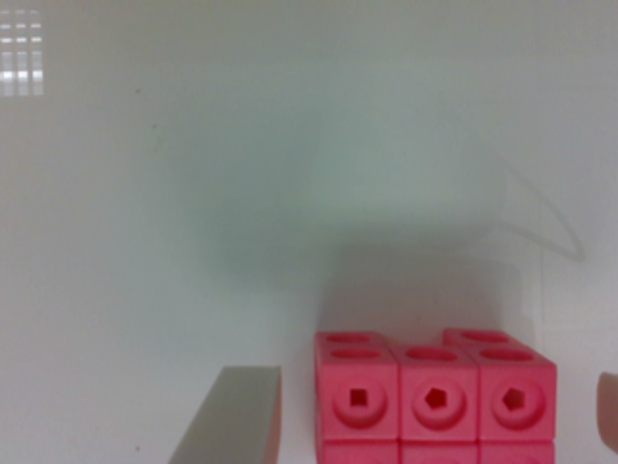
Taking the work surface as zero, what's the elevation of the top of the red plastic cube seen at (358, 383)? ~0.04 metres
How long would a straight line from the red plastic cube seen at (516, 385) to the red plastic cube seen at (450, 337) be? ~0.03 metres
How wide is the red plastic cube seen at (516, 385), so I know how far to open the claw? ~0.02 metres
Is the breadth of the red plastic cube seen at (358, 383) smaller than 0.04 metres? yes
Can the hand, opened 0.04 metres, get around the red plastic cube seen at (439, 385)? yes
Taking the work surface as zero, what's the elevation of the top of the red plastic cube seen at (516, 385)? ~0.04 metres
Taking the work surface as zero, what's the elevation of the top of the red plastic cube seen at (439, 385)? ~0.04 metres
